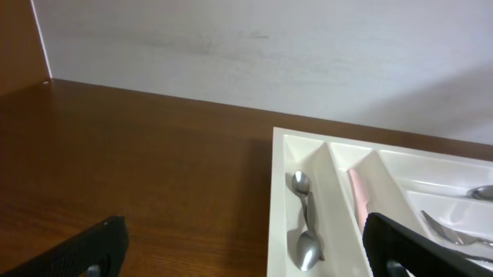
Q1. Should the jaws be shifted right to match up with the fork near [452, 235]?
1: No
2: Yes
A1. 2

Q2. Work out how the tool tip must move in its own frame to touch the silver utensil near [309, 247].
1: right 7 centimetres / up 15 centimetres / forward 12 centimetres
2: left 7 centimetres / up 15 centimetres / forward 12 centimetres
3: right 7 centimetres / down 15 centimetres / forward 12 centimetres
4: left 7 centimetres / down 15 centimetres / forward 12 centimetres
A2. 3

Q3. how far in front of the tool tip is the fork near [452, 235], along the approach
1: 10 centimetres
2: 17 centimetres
3: 29 centimetres
4: 6 centimetres
A3. 2

Q4. up or down, tool frame, gripper line to the fork near [452, 235], how far
1: down 19 centimetres
2: up 19 centimetres
A4. 1

